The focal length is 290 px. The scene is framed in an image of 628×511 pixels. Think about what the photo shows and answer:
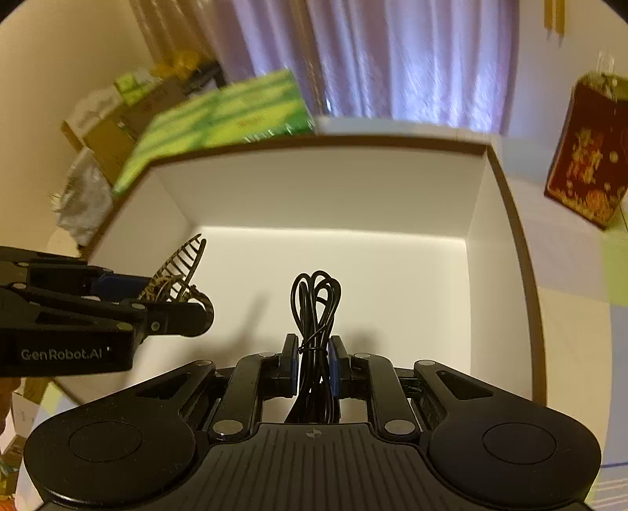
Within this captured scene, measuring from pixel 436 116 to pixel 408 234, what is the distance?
1.175 m

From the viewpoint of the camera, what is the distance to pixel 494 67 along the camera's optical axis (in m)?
0.802

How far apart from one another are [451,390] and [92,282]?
0.211 metres

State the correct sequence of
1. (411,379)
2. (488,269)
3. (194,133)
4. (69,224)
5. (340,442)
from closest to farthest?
1. (340,442)
2. (411,379)
3. (488,269)
4. (194,133)
5. (69,224)

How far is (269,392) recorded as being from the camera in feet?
0.295

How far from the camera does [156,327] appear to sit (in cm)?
13.3

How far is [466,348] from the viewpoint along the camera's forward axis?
0.215 metres

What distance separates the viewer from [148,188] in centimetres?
28.0

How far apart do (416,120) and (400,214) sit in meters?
1.208

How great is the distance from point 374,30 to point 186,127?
1.047 metres

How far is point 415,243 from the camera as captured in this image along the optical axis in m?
0.283

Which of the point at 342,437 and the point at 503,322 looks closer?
the point at 342,437

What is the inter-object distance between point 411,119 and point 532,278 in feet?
4.429

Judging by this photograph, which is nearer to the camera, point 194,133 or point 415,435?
point 415,435

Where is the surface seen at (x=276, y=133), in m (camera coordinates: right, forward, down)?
(-0.040, 0.288, -0.148)

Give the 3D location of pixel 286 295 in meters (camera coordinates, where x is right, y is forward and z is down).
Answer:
(-0.026, 0.279, 0.022)

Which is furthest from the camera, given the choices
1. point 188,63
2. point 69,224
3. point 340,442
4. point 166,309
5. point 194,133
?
point 188,63

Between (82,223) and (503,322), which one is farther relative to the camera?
(82,223)

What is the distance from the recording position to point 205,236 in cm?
34.9

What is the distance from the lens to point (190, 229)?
0.360m

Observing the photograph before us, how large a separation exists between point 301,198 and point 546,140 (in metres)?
0.943

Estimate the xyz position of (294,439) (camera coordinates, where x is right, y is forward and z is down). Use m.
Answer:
(-0.004, 0.054, 0.035)

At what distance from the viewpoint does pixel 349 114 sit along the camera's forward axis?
126.3 centimetres
